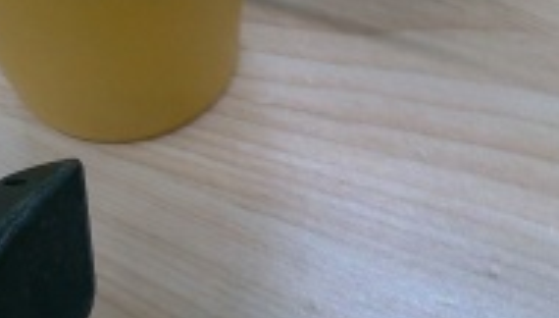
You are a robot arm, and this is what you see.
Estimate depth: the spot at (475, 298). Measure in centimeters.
13.5

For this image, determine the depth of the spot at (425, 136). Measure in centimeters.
16.0

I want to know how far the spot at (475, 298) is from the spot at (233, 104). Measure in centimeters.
7.6

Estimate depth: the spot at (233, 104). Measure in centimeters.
16.6

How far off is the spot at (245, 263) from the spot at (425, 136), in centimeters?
5.6

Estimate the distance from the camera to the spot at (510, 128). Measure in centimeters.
16.2

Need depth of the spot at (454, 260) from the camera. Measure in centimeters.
14.0

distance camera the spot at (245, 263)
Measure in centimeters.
14.1

